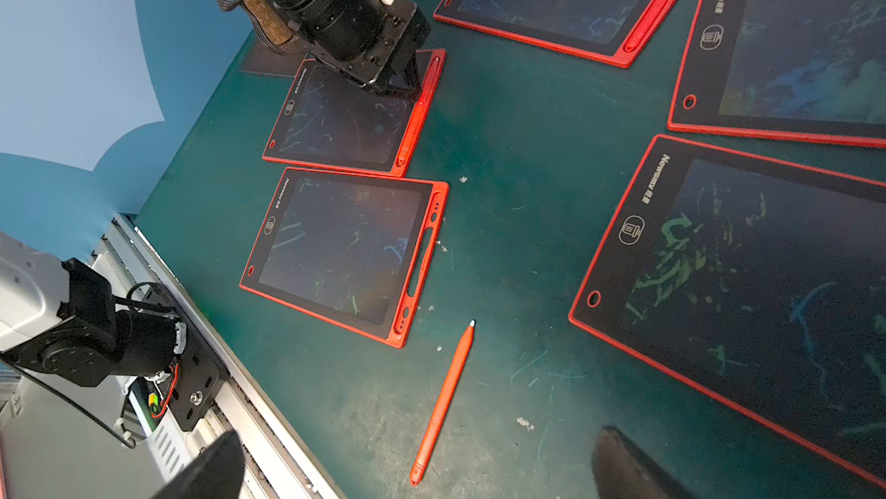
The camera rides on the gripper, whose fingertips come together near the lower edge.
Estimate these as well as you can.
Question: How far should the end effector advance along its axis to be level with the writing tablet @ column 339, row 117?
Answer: Approximately 0.398 meters.

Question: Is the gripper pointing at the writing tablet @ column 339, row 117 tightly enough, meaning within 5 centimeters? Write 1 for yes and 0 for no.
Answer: 0

